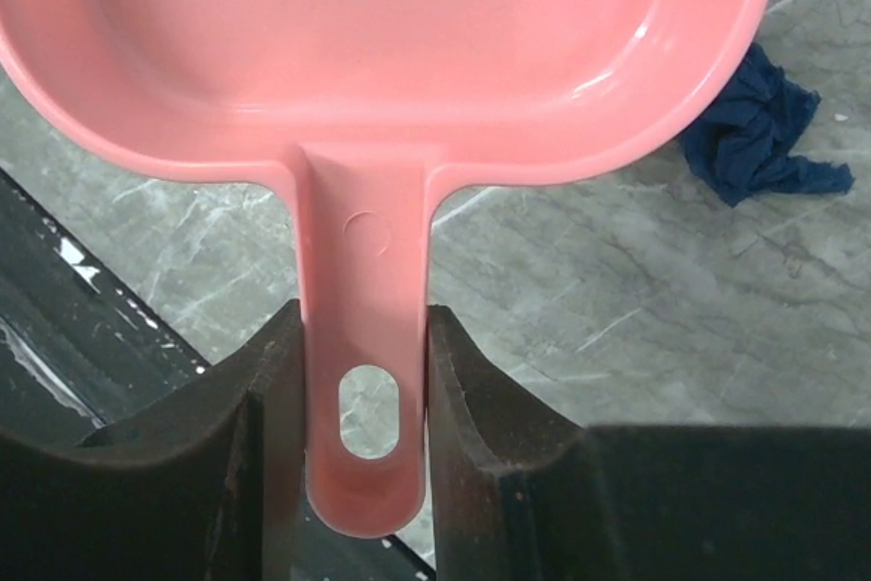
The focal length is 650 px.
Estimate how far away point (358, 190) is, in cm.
12.3
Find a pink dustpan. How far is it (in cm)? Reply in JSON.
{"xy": [366, 41], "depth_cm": 13.3}
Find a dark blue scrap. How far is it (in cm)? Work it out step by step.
Pixel: (742, 137)
Edges: (728, 204), (817, 97)
Apparent size = sqrt((817 - 728)^2 + (204 - 97)^2) = 139 px
Actual size ≈ 4.9 cm
Depth = focal length * actual size / apparent size = 650 * 4.9 / 139 = 22.9 cm
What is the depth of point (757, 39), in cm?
25.1
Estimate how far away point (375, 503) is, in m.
0.14
